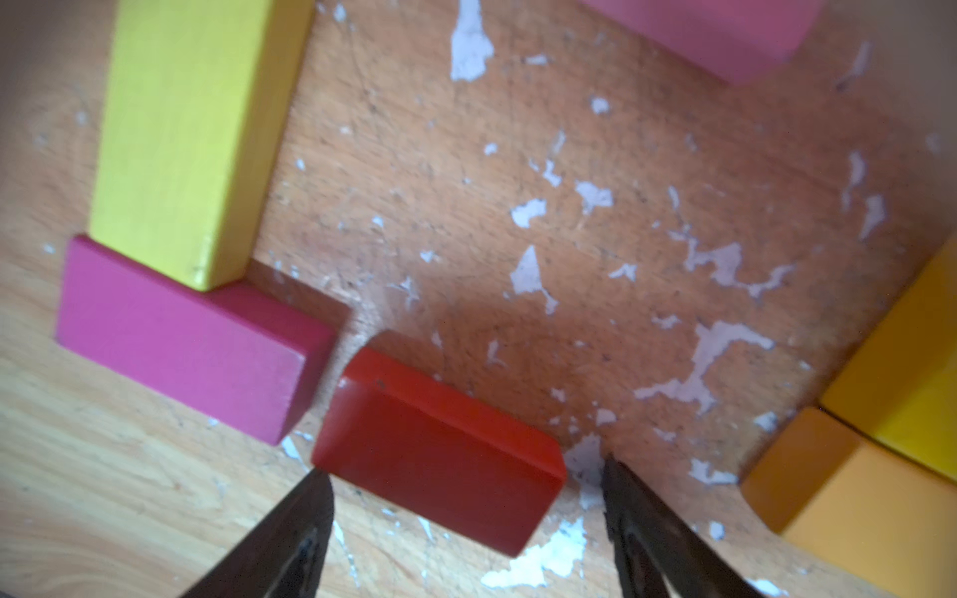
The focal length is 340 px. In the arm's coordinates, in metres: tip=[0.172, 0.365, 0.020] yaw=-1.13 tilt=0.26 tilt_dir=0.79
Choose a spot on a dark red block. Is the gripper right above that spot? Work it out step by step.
Dark red block: pixel (441, 450)
Going straight down, the gripper lands at: (470, 483)
Gap right in the picture ≈ -0.007 m
Gap up in the picture ≈ 0.016 m
Picture right, in the arm's axes = (cos(yaw), sin(yaw)) = (cos(-1.13), sin(-1.13)) = (0.427, -0.904)
Picture up, in the arm's axes = (-sin(yaw), cos(yaw)) = (0.904, 0.427)
Move = gap right · picture right + gap up · picture up = -0.007 · (0.427, -0.904) + 0.016 · (0.904, 0.427) = (0.011, 0.013) m
Goal = tip + move = (0.172, 0.365) + (0.011, 0.013) = (0.183, 0.378) m
Distance to move = √(0.011² + 0.013²) = 0.017 m
Lined up (within 0.02 m)? 0.017 < 0.02, so yes
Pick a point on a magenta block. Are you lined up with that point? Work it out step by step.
Magenta block: pixel (192, 336)
Going straight down, the gripper lands at: (470, 483)
Gap right in the picture ≈ -0.065 m
Gap up in the picture ≈ 0.042 m
Picture right, in the arm's axes = (cos(yaw), sin(yaw)) = (cos(-1.13), sin(-1.13)) = (0.427, -0.904)
Picture up, in the arm's axes = (-sin(yaw), cos(yaw)) = (0.904, 0.427)
Move = gap right · picture right + gap up · picture up = -0.065 · (0.427, -0.904) + 0.042 · (0.904, 0.427) = (0.010, 0.077) m
Goal = tip + move = (0.172, 0.365) + (0.010, 0.077) = (0.182, 0.442) m
Distance to move = √(0.010² + 0.077²) = 0.078 m
Lined up (within 0.02 m)? 0.078 ≥ 0.02, so no
